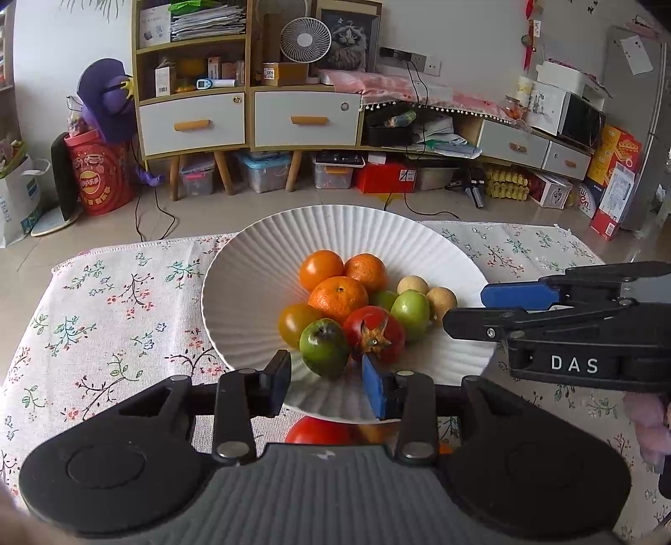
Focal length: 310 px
Operator: If a crop mistakenly cut the part of the white ribbed plate at <234, 289> out of the photo, which half was removed, left or right?
Robot: left
Operator: If the camera panned left, would the white ribbed plate at <234, 289>'s distance from the centre of the view grow?
Robot: no
